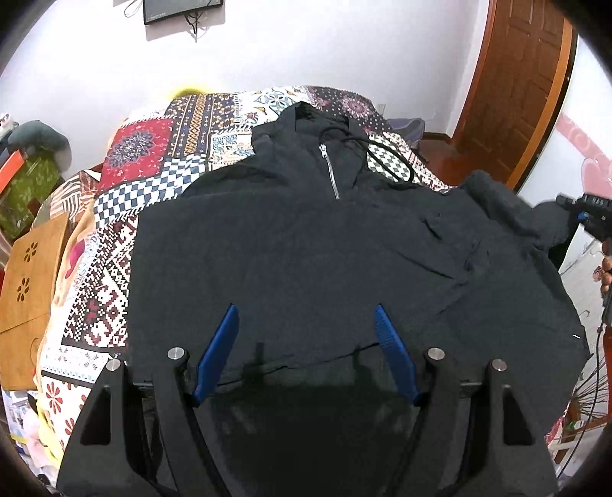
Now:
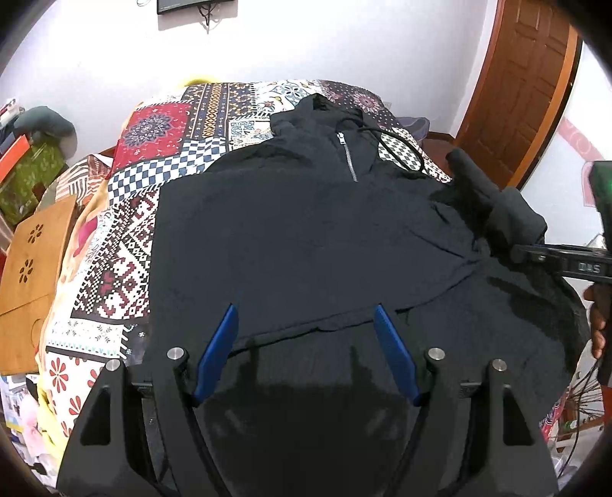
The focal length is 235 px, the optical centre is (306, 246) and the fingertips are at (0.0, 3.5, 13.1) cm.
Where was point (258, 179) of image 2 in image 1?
[231, 204]
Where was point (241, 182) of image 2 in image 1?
[211, 208]
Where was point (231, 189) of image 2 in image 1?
[203, 216]
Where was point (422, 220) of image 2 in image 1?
[411, 237]
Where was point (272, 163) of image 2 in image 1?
[245, 184]
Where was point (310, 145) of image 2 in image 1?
[289, 160]
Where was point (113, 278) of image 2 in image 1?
[97, 306]
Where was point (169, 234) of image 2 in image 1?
[146, 262]
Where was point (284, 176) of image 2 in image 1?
[257, 198]
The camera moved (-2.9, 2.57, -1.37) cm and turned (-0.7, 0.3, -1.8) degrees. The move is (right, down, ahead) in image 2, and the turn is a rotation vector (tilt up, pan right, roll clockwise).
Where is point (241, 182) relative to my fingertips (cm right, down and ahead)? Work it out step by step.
In image 1: (211, 208)
Lens distortion: too large to triangulate
Depth by eye ≈ 27.0 cm
Right of the camera ≈ -7.9 cm
Down from the camera ≈ -7.7 cm
From the fingertips = (right, down, depth) - fingertips = (-7.9, -7.7, 27.0) - (0.0, 3.5, 13.1) = (-7.9, -11.2, 13.9) cm
Would closing now pinch that exact spot? no
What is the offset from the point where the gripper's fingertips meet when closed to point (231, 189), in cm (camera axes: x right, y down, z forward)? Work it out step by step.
In image 1: (203, 216)
Lens distortion: too large to triangulate
Depth by eye ≈ 26.3 cm
Right of the camera ≈ -8.9 cm
Down from the camera ≈ -6.7 cm
From the fingertips = (right, down, depth) - fingertips = (-8.9, -6.7, 26.3) - (0.0, 3.5, 13.1) = (-8.9, -10.2, 13.2) cm
Would closing now pinch that exact spot? no
